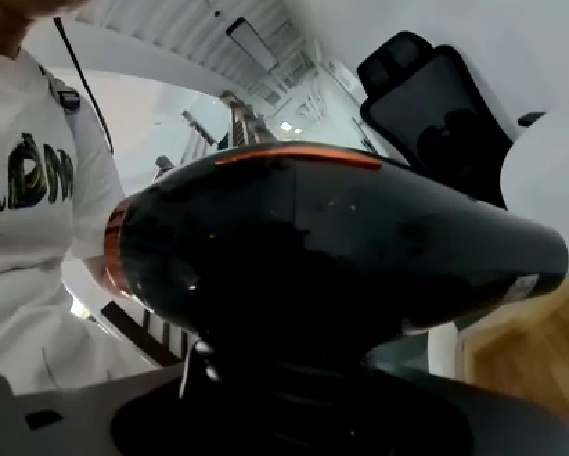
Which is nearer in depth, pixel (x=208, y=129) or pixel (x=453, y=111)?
pixel (x=453, y=111)
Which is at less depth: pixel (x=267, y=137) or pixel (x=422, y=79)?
pixel (x=422, y=79)
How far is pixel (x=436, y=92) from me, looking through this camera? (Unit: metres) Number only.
0.713
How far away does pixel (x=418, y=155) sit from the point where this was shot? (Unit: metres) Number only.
0.853
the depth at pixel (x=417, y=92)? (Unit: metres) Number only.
0.762
